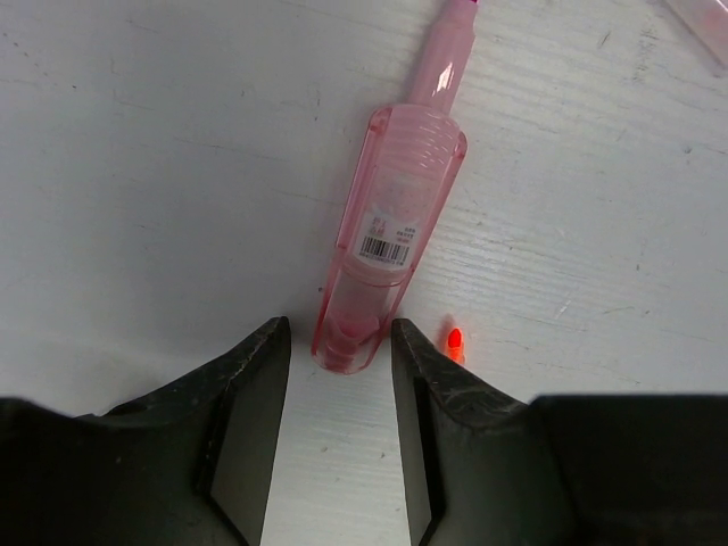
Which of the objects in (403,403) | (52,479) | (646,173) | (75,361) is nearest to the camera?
(52,479)

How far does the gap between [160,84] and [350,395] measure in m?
0.116

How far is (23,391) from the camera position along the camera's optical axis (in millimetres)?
159

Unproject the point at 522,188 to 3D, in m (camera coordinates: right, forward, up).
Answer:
(0.050, 0.133, 0.027)

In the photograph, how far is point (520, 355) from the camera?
0.158 m

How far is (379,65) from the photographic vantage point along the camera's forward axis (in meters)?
0.118

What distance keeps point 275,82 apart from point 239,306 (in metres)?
0.070

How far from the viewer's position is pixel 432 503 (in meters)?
0.067

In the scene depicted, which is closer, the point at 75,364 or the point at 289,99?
the point at 289,99

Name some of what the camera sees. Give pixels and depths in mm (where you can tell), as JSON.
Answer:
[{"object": "white bench", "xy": [138, 171], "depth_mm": 127}, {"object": "clear pink pen", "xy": [393, 228]}]

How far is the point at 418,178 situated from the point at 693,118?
8.2 centimetres

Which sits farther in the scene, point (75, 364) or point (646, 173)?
point (75, 364)

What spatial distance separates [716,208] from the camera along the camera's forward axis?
0.450ft

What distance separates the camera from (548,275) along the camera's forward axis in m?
0.145

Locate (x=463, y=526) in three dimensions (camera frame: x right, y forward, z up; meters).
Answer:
(0.015, 0.061, -0.034)

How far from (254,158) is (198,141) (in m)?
0.016

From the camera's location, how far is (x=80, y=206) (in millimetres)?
131

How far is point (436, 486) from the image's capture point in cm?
6.4
